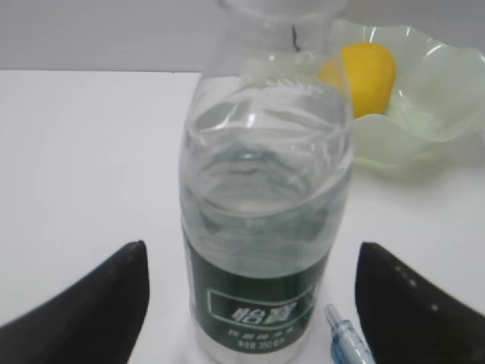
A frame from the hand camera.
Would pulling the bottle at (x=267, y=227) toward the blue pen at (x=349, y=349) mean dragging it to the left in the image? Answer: no
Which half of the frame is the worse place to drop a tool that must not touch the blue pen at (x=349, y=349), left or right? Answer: right
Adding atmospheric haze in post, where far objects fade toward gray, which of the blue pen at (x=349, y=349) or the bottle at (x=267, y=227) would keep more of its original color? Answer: the bottle
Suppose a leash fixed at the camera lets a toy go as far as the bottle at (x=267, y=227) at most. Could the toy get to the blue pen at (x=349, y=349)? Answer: no
